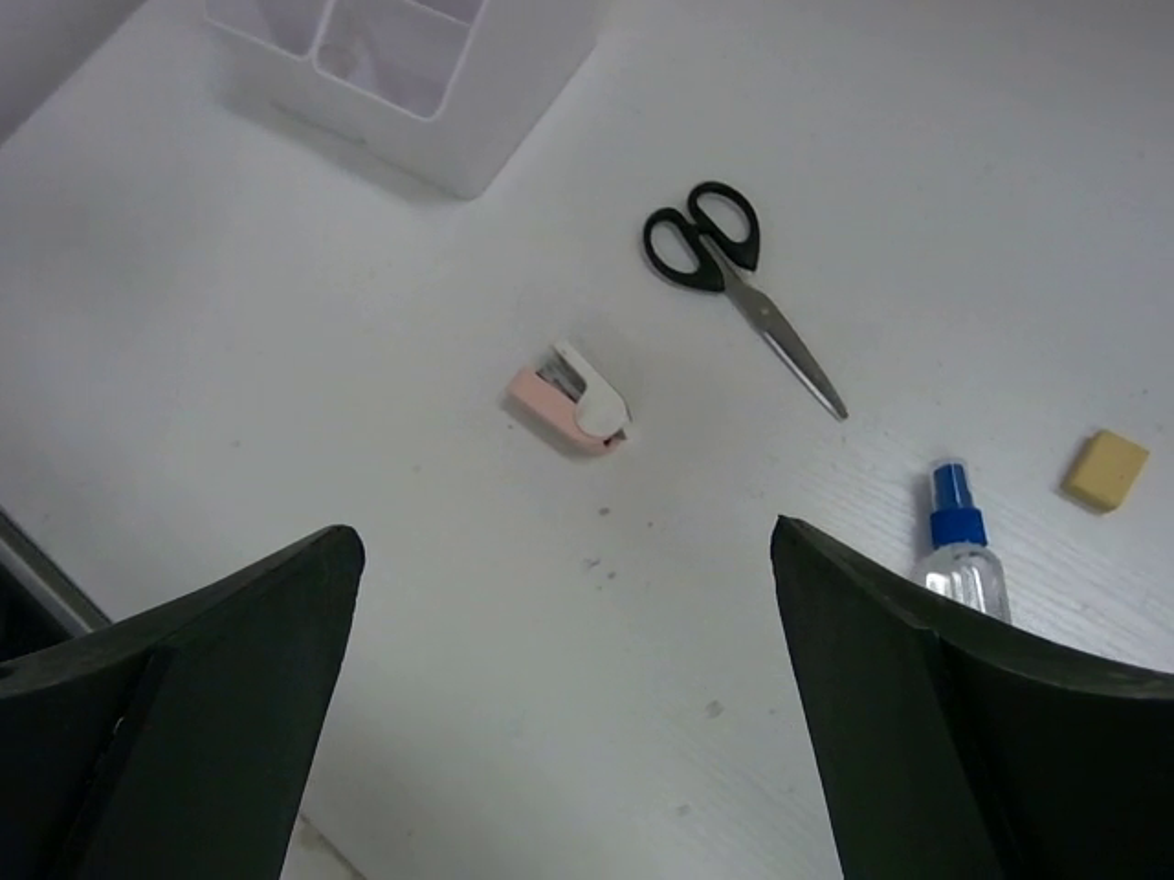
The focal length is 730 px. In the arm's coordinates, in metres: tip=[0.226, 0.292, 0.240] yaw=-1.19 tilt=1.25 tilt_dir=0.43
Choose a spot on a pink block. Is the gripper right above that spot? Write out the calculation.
Pink block: at (573, 398)
Spot straight below the gripper: (650, 646)
Error right in the image: about -0.032 m
Error up in the image: about 0.122 m
Image right, in the arm's axes = (cos(yaw), sin(yaw)) = (cos(-1.19), sin(-1.19)) = (0.372, -0.928)
Image up, in the arm's axes = (-sin(yaw), cos(yaw)) = (0.928, 0.372)
Move = error right * image right + error up * image up = -0.032 * (0.372, -0.928) + 0.122 * (0.928, 0.372) = (0.101, 0.075) m
New position = tip + move = (0.226, 0.292) + (0.101, 0.075) = (0.327, 0.367) m
Length of the move = sqrt(0.101^2 + 0.075^2) = 0.126 m
Lined up (within 0.02 m)? 0.126 >= 0.02, so no
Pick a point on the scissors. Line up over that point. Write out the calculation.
Scissors: at (734, 275)
Spot straight below the gripper: (650, 646)
Error right in the image: about 0.056 m
Error up in the image: about 0.193 m
Image right, in the arm's axes = (cos(yaw), sin(yaw)) = (cos(-1.19), sin(-1.19)) = (0.372, -0.928)
Image up, in the arm's axes = (-sin(yaw), cos(yaw)) = (0.928, 0.372)
Move = error right * image right + error up * image up = 0.056 * (0.372, -0.928) + 0.193 * (0.928, 0.372) = (0.200, 0.020) m
New position = tip + move = (0.226, 0.292) + (0.200, 0.020) = (0.426, 0.312) m
Length of the move = sqrt(0.200^2 + 0.020^2) = 0.201 m
Lined up to begin with (within 0.02 m)? 0.201 >= 0.02, so no
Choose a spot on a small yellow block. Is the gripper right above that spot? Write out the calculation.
Small yellow block: at (1105, 466)
Spot straight below the gripper: (650, 646)
Error right in the image: about 0.214 m
Error up in the image: about 0.073 m
Image right, in the arm's axes = (cos(yaw), sin(yaw)) = (cos(-1.19), sin(-1.19)) = (0.372, -0.928)
Image up, in the arm's axes = (-sin(yaw), cos(yaw)) = (0.928, 0.372)
Move = error right * image right + error up * image up = 0.214 * (0.372, -0.928) + 0.073 * (0.928, 0.372) = (0.147, -0.171) m
New position = tip + move = (0.226, 0.292) + (0.147, -0.171) = (0.373, 0.121) m
Length of the move = sqrt(0.147^2 + (-0.171)^2) = 0.225 m
Lined up (within 0.02 m)? 0.225 >= 0.02, so no
